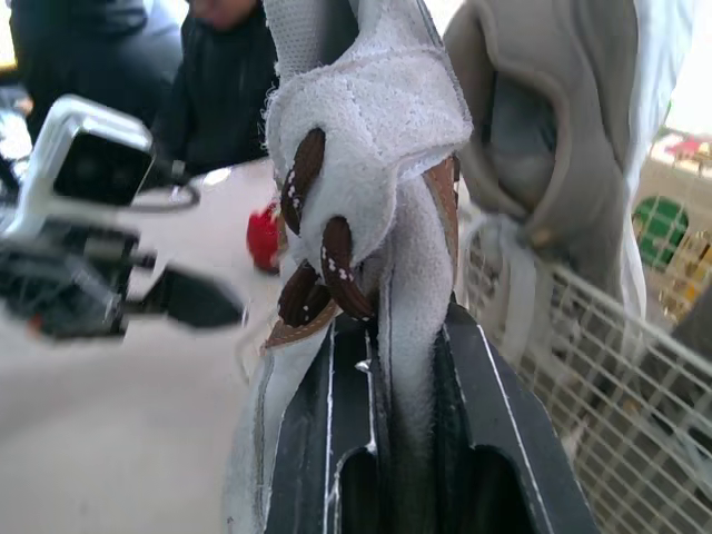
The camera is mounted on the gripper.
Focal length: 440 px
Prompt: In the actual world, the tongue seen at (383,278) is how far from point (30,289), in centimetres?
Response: roughly 21.5cm

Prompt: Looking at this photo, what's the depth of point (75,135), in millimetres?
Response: Depth: 211mm.

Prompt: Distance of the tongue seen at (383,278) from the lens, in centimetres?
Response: 7.3cm from the camera.

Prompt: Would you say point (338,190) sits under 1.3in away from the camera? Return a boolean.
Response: False

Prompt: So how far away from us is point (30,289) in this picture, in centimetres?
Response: Around 21.2cm.

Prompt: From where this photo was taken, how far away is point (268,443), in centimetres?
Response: It's about 9.1cm away.

